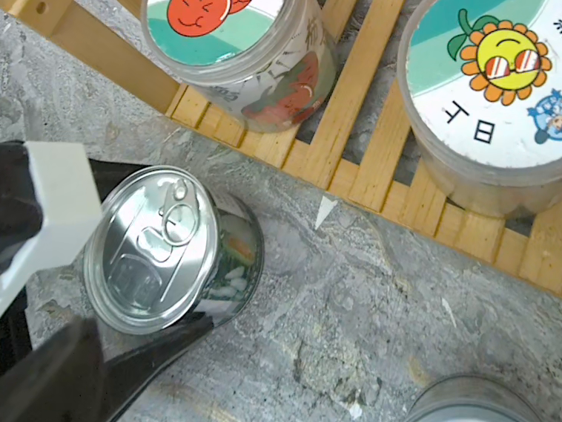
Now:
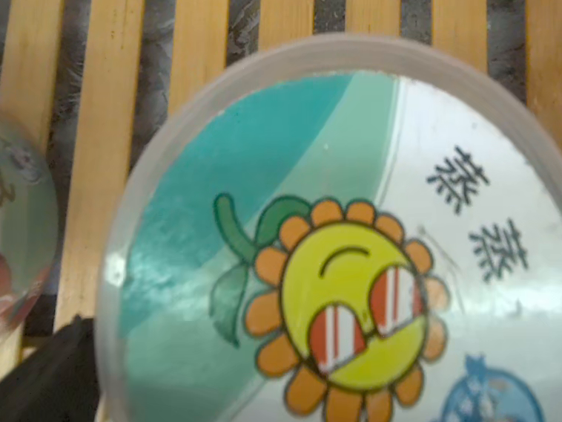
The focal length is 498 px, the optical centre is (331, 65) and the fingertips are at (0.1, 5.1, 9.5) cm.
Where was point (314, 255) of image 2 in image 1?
[495, 38]
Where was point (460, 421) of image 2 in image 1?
[543, 110]
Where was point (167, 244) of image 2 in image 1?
[436, 21]
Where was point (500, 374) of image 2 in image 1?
out of view
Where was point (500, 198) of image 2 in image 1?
out of view
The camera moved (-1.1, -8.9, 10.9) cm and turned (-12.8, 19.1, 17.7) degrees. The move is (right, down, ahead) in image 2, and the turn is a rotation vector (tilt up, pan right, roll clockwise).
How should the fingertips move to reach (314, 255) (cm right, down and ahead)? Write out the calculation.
Match in image 1: (495, 38)
Lens distortion: small
With the camera's turn undone = (495, 38) rotated by (12.8, -19.1, -17.7) degrees = (296, -96)
Parallax in y = -96 − 255 = -351 px
Pixels from centre = -96 − 65 = -161 px
Depth = (focal length × move down − pixels from centre × move ahead) ÷ parallax = (498 × (-8.9) − (-161) × 10.9) ÷ (-351) = (-4432.2 − (-1754.9)) ÷ (-351) = -2677.3 ÷ (-351) = 7.6 cm
Right of the camera ≈ -0.3 cm
Down from the camera ≈ 2.7 cm
From the fingertips = (right, down, depth) − fingertips = (-0.3, 2.7, 7.6) − (0.1, 5.1, 9.5) = (-0.4, -2.4, -1.9) cm
Between the fingers? no
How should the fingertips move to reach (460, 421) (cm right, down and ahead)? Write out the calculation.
Match in image 1: (543, 110)
Lens distortion: small
With the camera's turn undone = (543, 110) rotated by (12.8, -19.1, -17.7) degrees = (356, -38)
Parallax in y = -38 − 421 = -459 px
Pixels from centre = -38 − 65 = -103 px
Depth = (focal length × move down − pixels from centre × move ahead) ÷ parallax = (498 × (-8.9) − (-103) × 10.9) ÷ (-459) = (-4432.2 − (-1122.7)) ÷ (-459) = -3309.5 ÷ (-459) = 7.2 cm
Right of the camera ≈ 1.9 cm
Down from the camera ≈ 4.8 cm
From the fingertips = (right, down, depth) − fingertips = (1.9, 4.8, 7.2) − (0.1, 5.1, 9.5) = (1.8, -0.3, -2.3) cm
Between the fingers? maybe
